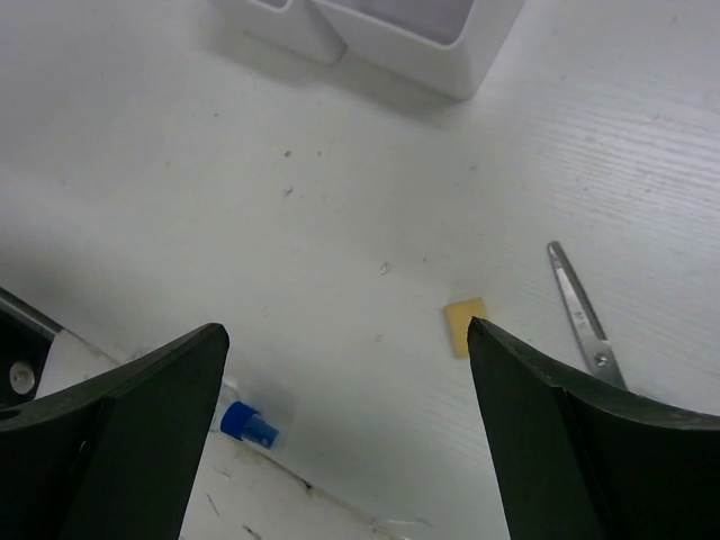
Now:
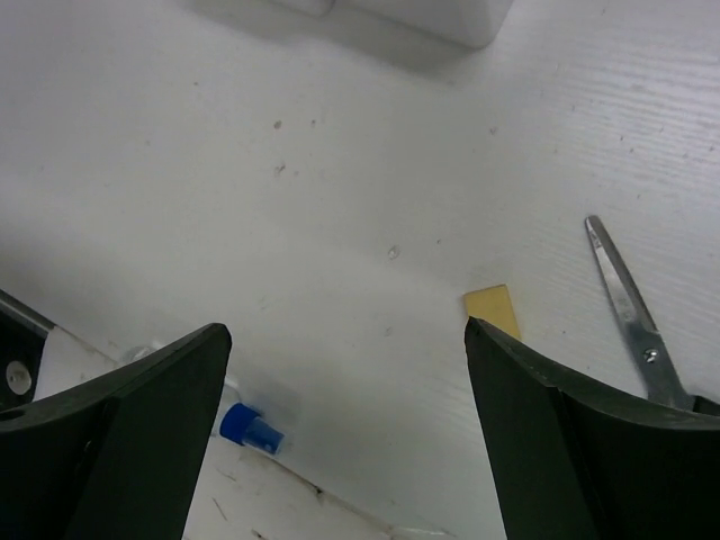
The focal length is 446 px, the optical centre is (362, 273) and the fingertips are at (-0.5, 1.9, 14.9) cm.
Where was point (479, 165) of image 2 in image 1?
[461, 196]
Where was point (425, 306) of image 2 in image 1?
[412, 316]
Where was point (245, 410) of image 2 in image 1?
[244, 407]
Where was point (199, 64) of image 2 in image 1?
[220, 99]
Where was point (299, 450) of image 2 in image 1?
[293, 448]
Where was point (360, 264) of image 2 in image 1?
[355, 278]
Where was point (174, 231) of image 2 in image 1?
[185, 242]
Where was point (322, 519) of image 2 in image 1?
[310, 513]
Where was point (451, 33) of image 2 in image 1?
[441, 86]
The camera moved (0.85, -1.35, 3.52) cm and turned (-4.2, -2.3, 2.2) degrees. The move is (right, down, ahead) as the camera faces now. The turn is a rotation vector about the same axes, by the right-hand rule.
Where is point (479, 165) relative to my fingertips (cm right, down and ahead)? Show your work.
Match in image 1: (461, 196)
Lens distortion: small
Corrected for the turn = (461, 196) rotated by (4.2, 2.3, -2.2) degrees = (478, 157)
Disparity in y = 157 − 165 = -8 px, too small to triangulate
Estimated depth ≈ 23.4 cm
Right of the camera = (x − centre x) × depth / focal length = (479 − 362) × 23.4 / 446 = 6.1 cm
Down from the camera = (y − centre y) × depth / focal length = (165 − 273) × 23.4 / 446 = -5.7 cm
From the fingertips = (right, down, depth) − fingertips = (6.1, -5.7, 23.4) − (-0.5, 1.9, 14.9) = (6.6, -7.6, 8.5) cm
Would the fingertips close on that exact spot? no
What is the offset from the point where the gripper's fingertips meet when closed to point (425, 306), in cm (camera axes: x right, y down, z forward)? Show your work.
Match in image 1: (412, 316)
Lens distortion: small
Corrected for the turn = (412, 316) rotated by (4.2, 2.3, -2.2) degrees = (431, 281)
Disparity in y = 281 − 306 = -25 px
Pixels from centre = 281 − 273 = 8 px
Depth = (focal length × move down − pixels from centre × move ahead) / disparity = (446 × (-1.35) − 8 × 3.52) / (-25) = (-602.1 − 28.16) / (-25) = -630.26 / (-25) = 25.2 cm
Right of the camera = (x − centre x) × depth / focal length = (425 − 362) × 25.2 / 446 = 3.6 cm
Down from the camera = (y − centre y) × depth / focal length = (306 − 273) × 25.2 / 446 = 1.9 cm
From the fingertips = (right, down, depth) − fingertips = (3.6, 1.9, 25.2) − (-0.5, 1.9, 14.9) = (4.1, 0.0, 10.3) cm
Would the fingertips close on that exact spot? no
